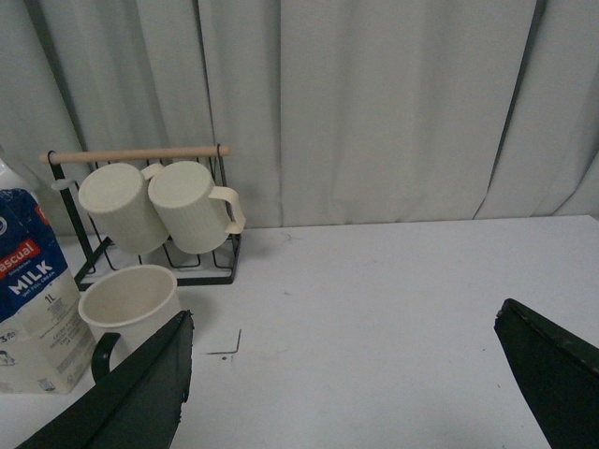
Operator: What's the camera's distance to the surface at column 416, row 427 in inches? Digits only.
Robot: 13.4
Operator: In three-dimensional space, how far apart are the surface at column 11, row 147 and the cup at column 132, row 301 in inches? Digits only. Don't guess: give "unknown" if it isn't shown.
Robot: 12.5
